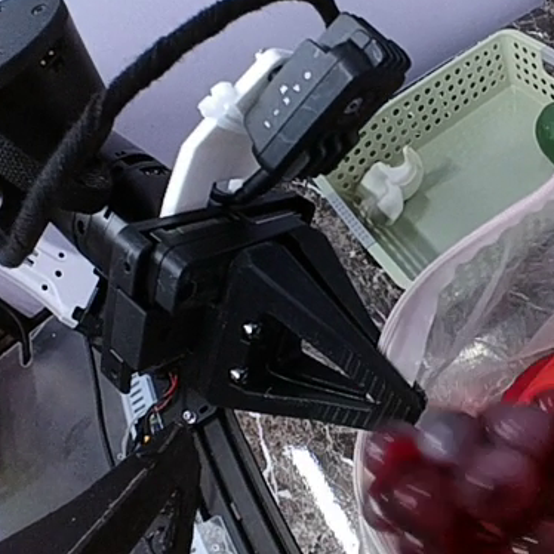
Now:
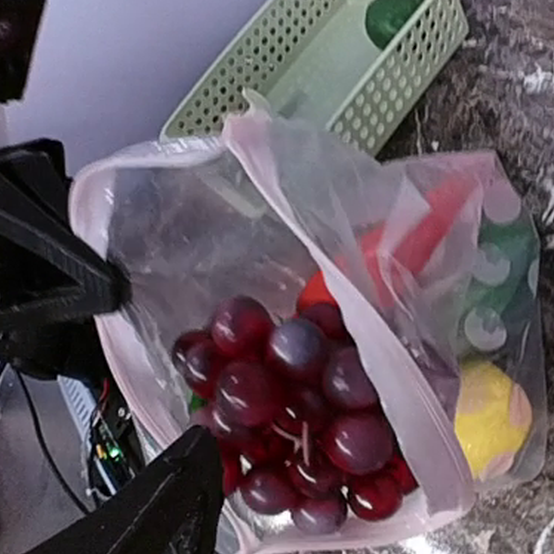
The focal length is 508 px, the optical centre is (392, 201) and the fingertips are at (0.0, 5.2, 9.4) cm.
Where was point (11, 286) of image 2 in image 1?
[258, 364]
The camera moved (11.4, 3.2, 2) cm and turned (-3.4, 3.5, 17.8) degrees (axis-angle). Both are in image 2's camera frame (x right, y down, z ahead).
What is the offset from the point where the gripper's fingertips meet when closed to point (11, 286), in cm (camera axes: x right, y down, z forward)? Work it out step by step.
In image 1: (258, 364)
Lens distortion: too large to triangulate
Depth by eye ≈ 15.8 cm
Right of the camera ≈ -14.9 cm
Down from the camera ≈ 3.3 cm
Offset = (right, down, depth) - fingertips = (-14.9, 3.3, 15.8) - (0.0, 5.2, 9.4) = (-14.9, -1.9, 6.4) cm
If I closed now, would that point be between the fingertips? no
